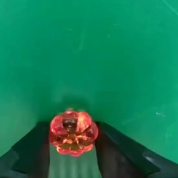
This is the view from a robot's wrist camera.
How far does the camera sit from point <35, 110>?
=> 3.9 in
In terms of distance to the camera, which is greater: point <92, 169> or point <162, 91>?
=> point <92, 169>
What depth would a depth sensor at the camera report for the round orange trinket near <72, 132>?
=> 3.8 in
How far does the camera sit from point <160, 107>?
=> 4.1 in
